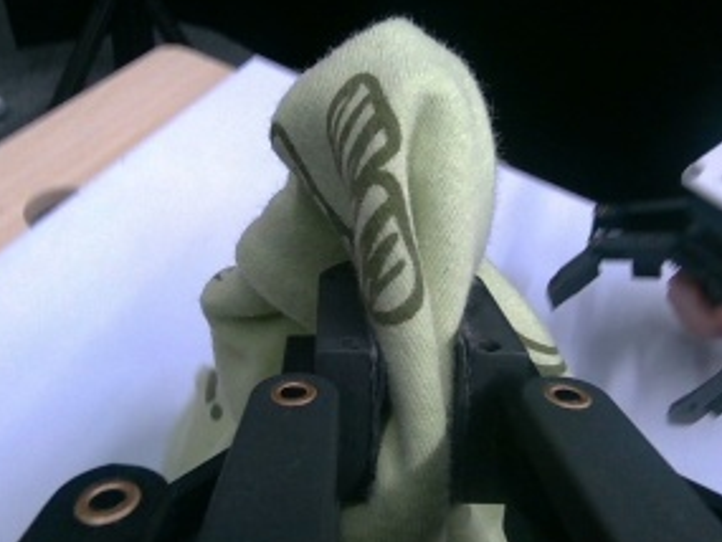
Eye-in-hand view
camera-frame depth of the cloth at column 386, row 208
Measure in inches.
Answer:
Approximately 3 inches.
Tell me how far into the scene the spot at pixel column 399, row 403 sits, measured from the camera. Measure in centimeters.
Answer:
The spot at pixel column 399, row 403 sits about 8 centimeters away.
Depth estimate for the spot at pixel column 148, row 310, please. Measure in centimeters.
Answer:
About 33 centimeters from the camera.
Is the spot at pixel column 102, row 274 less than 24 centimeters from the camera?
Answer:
no
